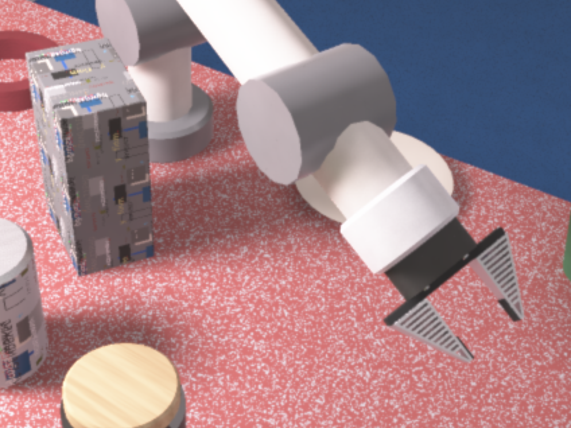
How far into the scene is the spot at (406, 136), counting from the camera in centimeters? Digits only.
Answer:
103.1
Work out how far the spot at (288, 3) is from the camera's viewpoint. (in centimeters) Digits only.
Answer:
249.1
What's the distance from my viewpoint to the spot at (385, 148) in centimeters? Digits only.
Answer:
71.0
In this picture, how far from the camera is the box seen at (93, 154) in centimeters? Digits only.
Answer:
81.9
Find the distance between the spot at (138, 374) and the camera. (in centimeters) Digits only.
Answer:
67.9
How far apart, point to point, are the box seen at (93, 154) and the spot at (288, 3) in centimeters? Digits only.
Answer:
173.4
